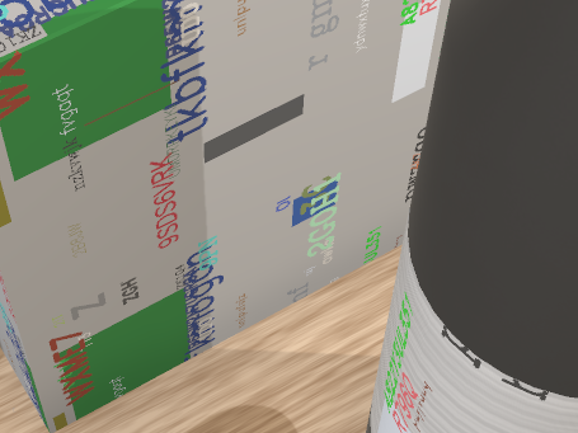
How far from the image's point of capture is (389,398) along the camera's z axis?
0.391 meters

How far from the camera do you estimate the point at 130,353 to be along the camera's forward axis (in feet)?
1.503

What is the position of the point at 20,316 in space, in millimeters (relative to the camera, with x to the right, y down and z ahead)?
(-81, 30, 398)

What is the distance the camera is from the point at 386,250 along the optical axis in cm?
51.5

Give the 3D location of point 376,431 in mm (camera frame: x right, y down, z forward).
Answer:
(28, 67, 420)

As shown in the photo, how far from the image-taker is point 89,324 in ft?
1.398

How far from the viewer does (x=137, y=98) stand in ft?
1.146

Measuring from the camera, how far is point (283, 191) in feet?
1.419

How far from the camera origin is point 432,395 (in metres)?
0.354

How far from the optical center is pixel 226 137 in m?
0.389

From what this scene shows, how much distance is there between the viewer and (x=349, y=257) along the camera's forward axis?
500 millimetres

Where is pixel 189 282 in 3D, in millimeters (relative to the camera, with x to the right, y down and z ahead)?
(-33, 22, 443)
